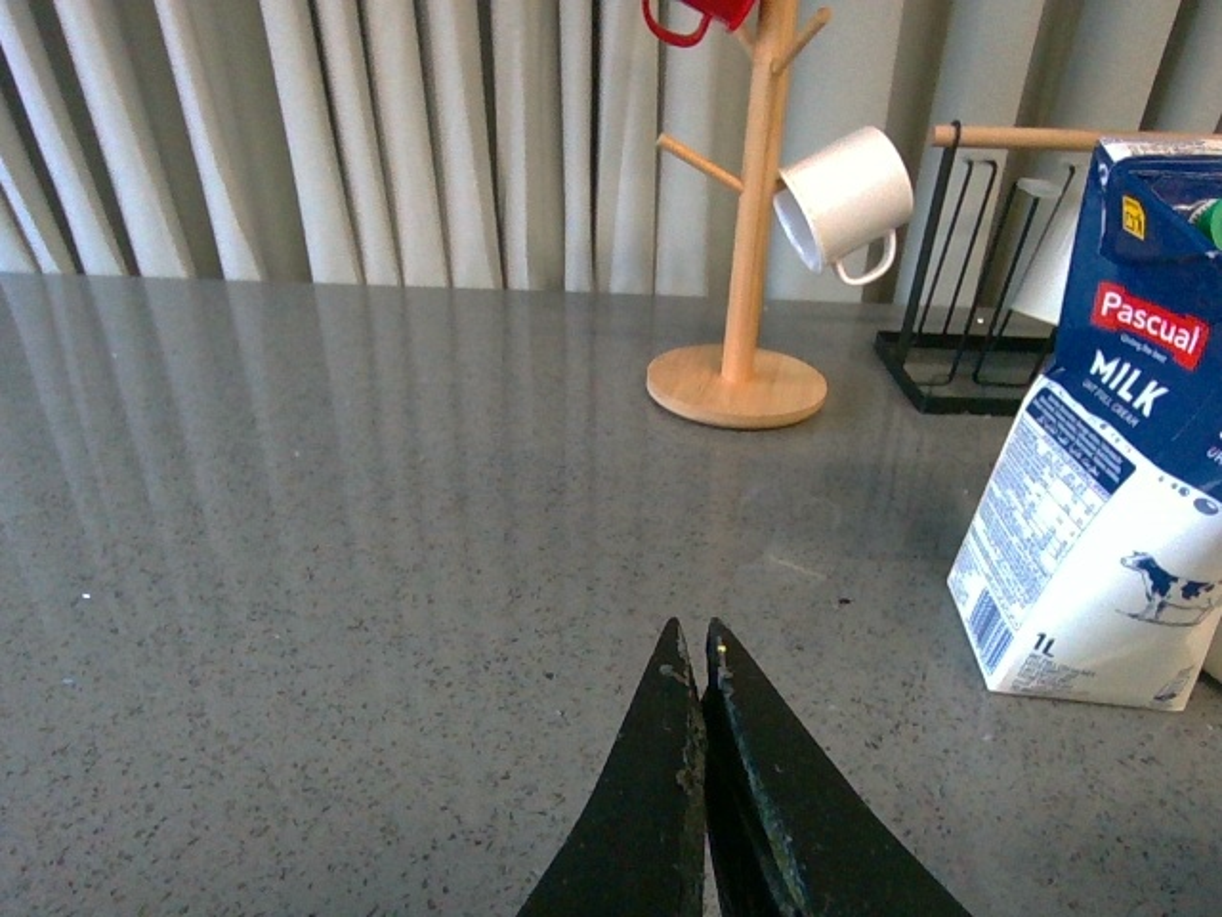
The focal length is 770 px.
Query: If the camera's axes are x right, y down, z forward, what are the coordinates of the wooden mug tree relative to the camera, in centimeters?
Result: (8.4, -6.1, 53.0)
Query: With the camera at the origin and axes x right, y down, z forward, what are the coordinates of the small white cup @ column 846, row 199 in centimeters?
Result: (14.1, -16.3, 45.6)
